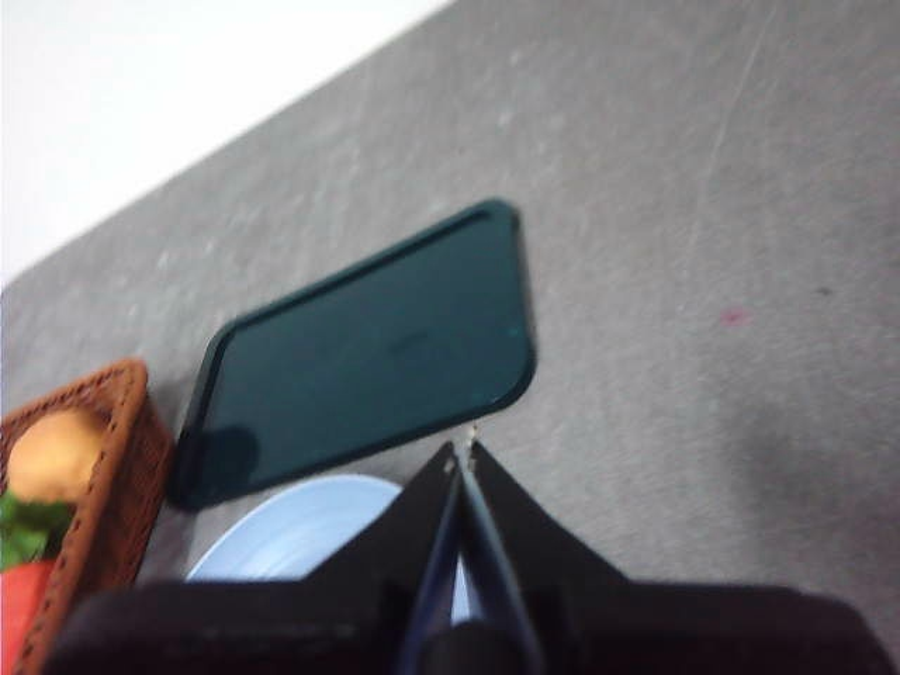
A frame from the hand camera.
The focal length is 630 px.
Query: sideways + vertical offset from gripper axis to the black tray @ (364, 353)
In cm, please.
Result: left 6.1 centimeters / down 8.2 centimeters
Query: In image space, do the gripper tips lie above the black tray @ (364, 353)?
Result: no
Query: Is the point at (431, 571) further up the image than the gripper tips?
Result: no
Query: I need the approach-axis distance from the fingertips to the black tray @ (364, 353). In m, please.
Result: around 0.261 meters
